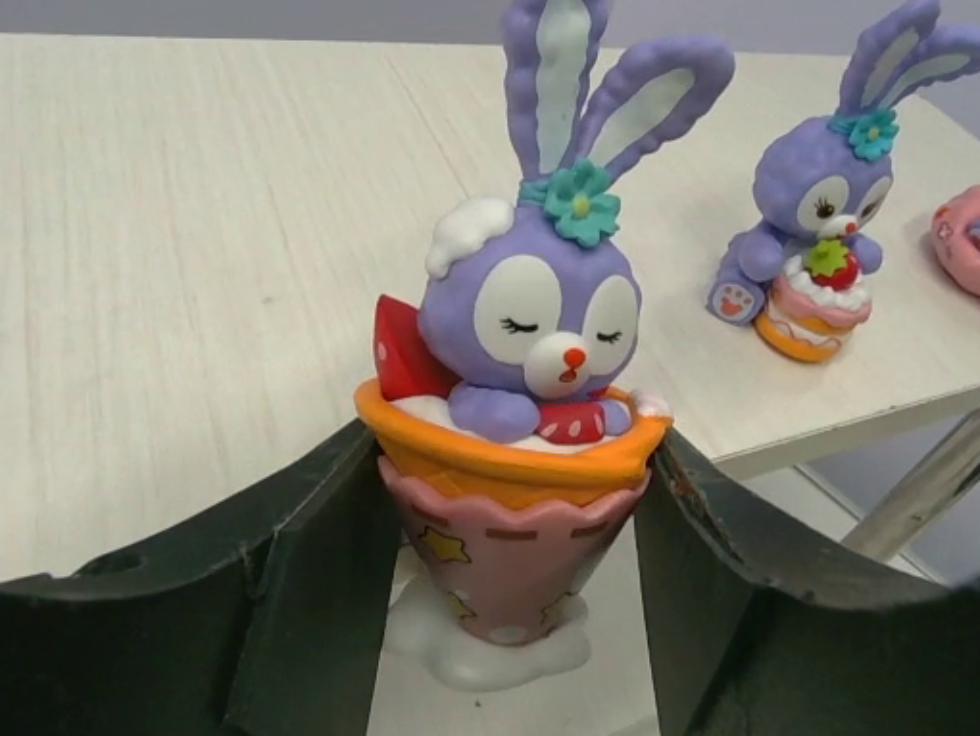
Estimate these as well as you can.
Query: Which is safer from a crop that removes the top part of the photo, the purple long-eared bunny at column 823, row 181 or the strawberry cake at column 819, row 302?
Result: the strawberry cake
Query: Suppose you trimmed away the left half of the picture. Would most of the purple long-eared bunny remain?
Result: yes
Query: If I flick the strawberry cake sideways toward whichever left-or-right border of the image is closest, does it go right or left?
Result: right
